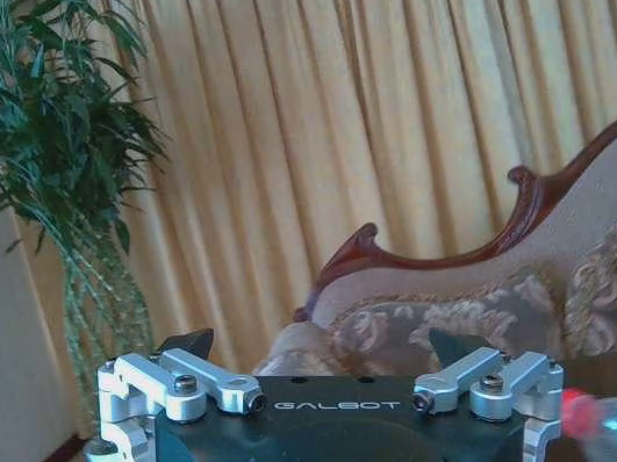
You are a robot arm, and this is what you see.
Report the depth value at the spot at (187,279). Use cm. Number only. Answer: 233
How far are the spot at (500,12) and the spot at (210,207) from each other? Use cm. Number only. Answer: 162
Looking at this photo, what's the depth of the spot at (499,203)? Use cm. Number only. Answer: 211
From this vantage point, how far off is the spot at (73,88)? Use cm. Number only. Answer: 159
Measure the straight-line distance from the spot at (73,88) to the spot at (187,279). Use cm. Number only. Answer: 107
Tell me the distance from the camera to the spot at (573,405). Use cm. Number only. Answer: 34
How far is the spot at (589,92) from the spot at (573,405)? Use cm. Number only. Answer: 218
